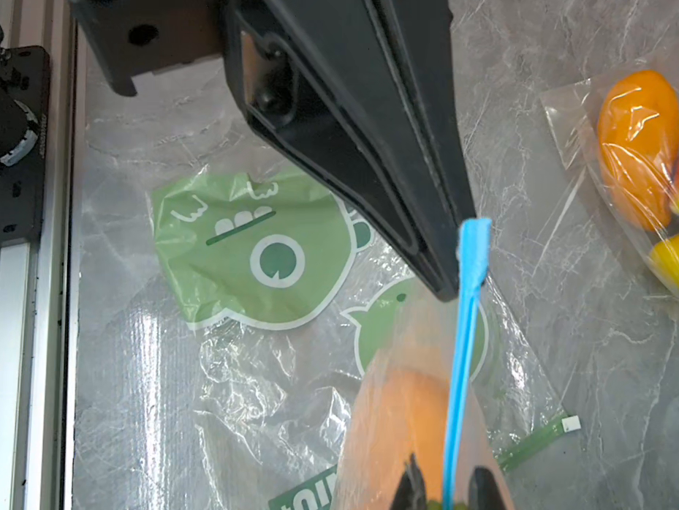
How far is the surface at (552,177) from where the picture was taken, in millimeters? around 460mm
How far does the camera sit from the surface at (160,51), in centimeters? around 12.6cm
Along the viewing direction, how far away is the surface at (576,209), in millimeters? around 446mm
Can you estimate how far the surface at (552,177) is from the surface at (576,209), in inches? around 1.5in
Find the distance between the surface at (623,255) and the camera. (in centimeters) around 42.6cm
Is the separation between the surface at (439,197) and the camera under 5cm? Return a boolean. false
